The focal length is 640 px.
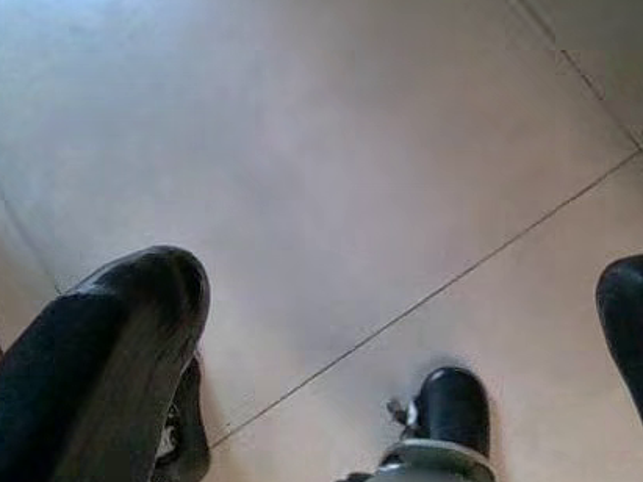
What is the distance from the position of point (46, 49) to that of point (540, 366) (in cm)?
62.1

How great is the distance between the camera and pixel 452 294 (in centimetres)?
62.3

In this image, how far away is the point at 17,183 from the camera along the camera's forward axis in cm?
71.5

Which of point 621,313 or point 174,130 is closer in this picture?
point 621,313

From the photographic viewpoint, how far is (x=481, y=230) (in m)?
0.614

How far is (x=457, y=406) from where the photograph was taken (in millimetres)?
577

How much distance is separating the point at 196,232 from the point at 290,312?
131 mm

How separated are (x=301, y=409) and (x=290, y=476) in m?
0.069

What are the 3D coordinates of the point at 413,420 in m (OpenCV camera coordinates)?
(0.091, 0.176, 0.626)

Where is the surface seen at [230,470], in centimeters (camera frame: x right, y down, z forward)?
(-9.3, 23.6, 66.8)

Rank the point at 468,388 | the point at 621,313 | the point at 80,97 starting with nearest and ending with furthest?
the point at 621,313 → the point at 468,388 → the point at 80,97

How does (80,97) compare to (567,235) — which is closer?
(567,235)

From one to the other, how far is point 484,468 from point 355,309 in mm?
219

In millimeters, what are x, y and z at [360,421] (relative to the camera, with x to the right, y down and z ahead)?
(40, 182, 645)

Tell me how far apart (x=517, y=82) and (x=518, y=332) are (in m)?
0.244

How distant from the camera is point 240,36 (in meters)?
0.657

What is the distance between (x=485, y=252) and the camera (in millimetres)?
615

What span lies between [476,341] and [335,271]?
0.157 meters

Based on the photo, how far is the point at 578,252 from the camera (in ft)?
1.972

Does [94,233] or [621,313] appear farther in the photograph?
[94,233]

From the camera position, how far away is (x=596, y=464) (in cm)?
60.1

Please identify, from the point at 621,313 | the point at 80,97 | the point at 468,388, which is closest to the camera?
the point at 621,313

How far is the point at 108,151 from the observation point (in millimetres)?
694
